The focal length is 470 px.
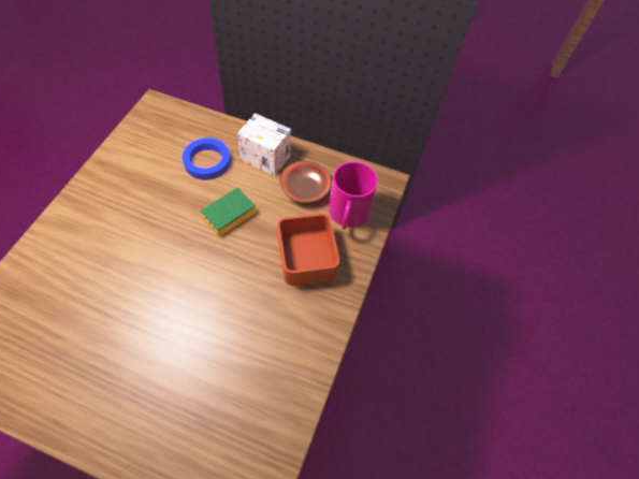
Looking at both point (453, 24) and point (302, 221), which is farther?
point (453, 24)

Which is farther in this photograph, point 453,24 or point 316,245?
point 453,24

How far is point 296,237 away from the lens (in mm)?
1015

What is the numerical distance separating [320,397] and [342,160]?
56.0 cm

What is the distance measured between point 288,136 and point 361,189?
204 millimetres

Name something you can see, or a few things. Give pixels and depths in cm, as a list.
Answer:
- mug (352,184): 105.1 cm
- bowl (305,182): 109.4 cm
- sponge (228,212): 100.6 cm

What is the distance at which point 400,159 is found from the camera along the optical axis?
1.61 m

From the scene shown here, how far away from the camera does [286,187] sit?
3.522 feet

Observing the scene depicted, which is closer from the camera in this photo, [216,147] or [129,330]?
[129,330]

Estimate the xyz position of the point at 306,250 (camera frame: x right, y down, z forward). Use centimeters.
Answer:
(-2.8, 2.4, 100.0)

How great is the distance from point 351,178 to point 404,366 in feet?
2.86

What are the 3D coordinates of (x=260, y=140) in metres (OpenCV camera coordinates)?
(-0.131, -0.219, 1.038)

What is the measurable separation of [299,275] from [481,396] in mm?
1017

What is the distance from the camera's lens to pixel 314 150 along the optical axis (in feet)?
3.77

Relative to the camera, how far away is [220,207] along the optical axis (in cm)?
101.1

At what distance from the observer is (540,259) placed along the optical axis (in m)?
1.91

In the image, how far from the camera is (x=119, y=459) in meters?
0.78

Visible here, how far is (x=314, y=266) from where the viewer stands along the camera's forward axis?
981 millimetres
